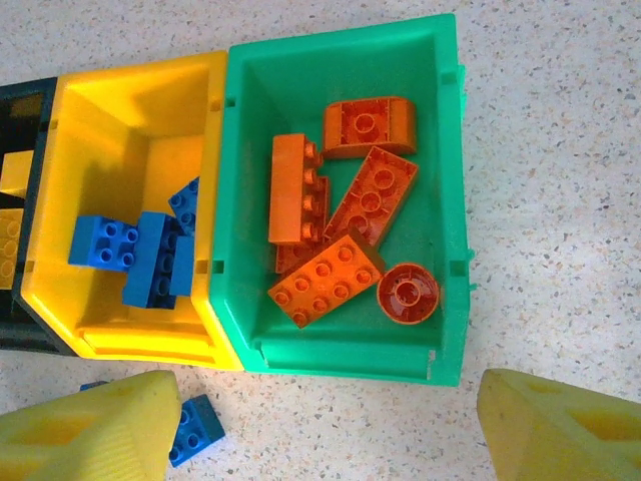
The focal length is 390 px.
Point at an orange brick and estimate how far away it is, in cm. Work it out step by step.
Location: (348, 266)
Edges: (284, 312), (372, 248)
Size in the image = sqrt((372 - 284)^2 + (312 - 248)^2) = 109 px
True size ≈ 6.5 cm
Depth = focal length * true size / size in the image = 390 * 6.5 / 109 = 23.3 cm
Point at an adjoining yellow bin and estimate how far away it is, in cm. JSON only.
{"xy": [134, 130], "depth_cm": 29.5}
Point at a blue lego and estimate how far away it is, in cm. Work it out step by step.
Location: (103, 243)
Edges: (100, 268), (108, 218)
Size in the image = sqrt((108 - 100)^2 + (268 - 218)^2) = 51 px
True size ≈ 3.1 cm
Depth = focal length * true size / size in the image = 390 * 3.1 / 51 = 23.7 cm
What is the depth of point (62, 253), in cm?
23.8
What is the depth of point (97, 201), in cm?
26.3
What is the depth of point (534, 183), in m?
0.237
